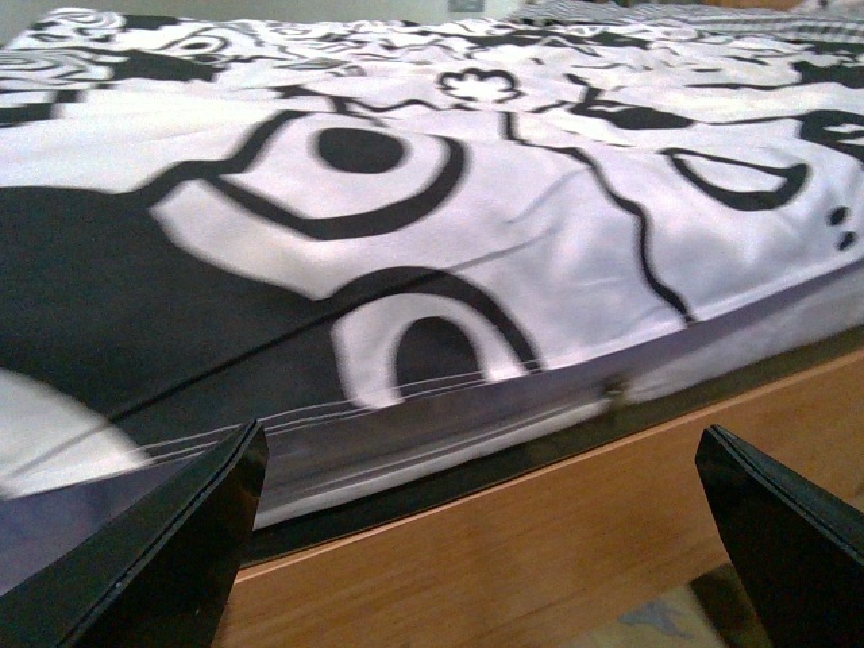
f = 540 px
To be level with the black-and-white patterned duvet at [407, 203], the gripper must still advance 9.7 cm.
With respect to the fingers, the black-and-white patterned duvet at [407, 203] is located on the left.
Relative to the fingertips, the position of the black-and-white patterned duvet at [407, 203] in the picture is higher.
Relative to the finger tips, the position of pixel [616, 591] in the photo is lower.
